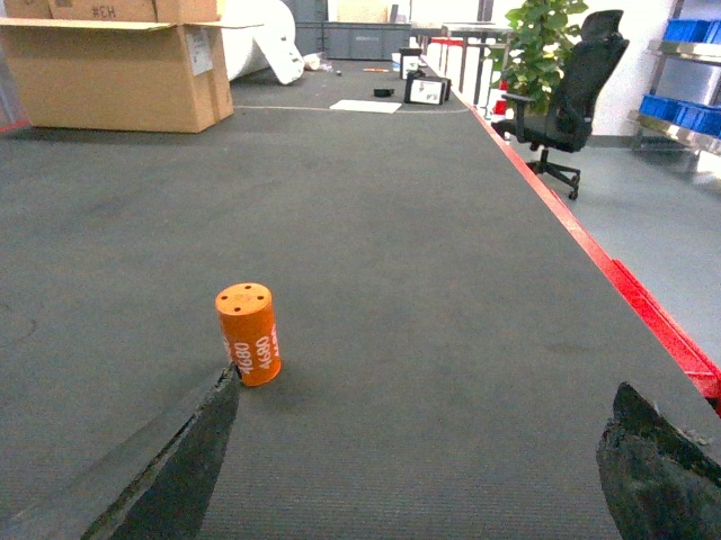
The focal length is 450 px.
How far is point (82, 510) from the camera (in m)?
0.06
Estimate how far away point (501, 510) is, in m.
0.31
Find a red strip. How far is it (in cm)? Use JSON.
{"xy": [631, 297], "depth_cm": 53.5}
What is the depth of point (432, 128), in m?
1.24
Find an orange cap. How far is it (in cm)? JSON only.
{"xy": [250, 333], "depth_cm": 36.3}
